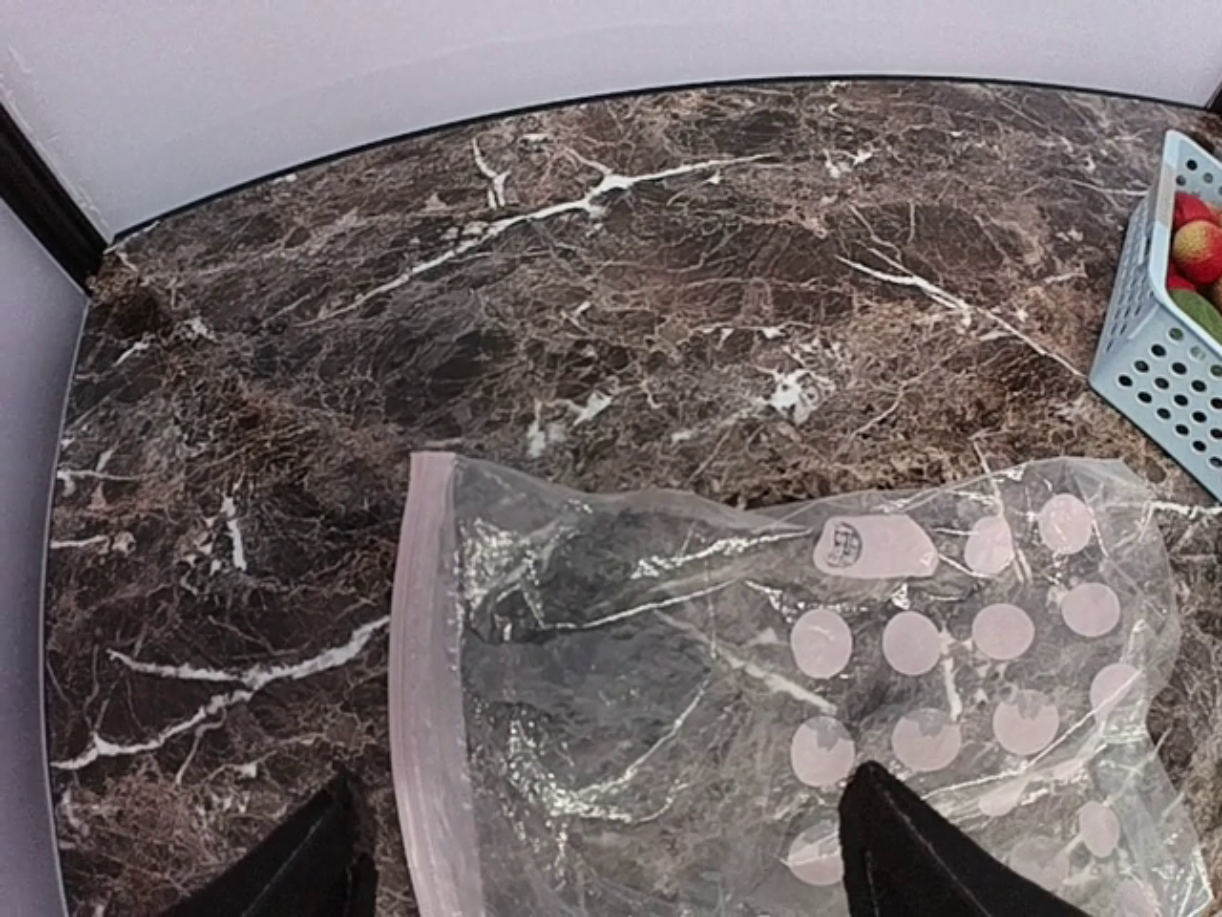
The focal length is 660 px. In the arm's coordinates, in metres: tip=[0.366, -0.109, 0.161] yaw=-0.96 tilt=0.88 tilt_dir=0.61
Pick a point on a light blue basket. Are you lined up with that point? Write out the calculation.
Light blue basket: at (1156, 367)
Spot straight below the gripper: (610, 781)
Error right in the image ≈ 0.277 m
Error up in the image ≈ 0.154 m
Image right, in the arm's axes = (cos(yaw), sin(yaw)) = (cos(-0.96), sin(-0.96)) = (0.574, -0.819)
Image up, in the arm's axes = (-sin(yaw), cos(yaw)) = (0.819, 0.574)
Move = error right × image right + error up × image up = 0.277 × (0.574, -0.819) + 0.154 × (0.819, 0.574) = (0.285, -0.138) m
Target = tip + move = (0.366, -0.109) + (0.285, -0.138) = (0.651, -0.247) m
Length of the move = √(0.285² + (-0.138)²) = 0.317 m
Lined up (within 0.02 m)? 0.317 ≥ 0.02, so no
